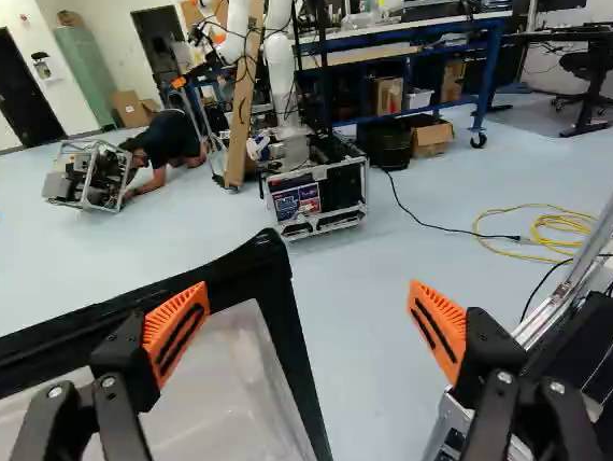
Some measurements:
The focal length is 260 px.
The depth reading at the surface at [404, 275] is 1.2 m.
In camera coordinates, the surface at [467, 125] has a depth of 3.0 m.
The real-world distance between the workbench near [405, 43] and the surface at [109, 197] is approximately 2.7 m.
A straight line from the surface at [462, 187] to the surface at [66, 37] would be 6.8 m long.
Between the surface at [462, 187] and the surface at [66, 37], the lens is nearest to the surface at [462, 187].
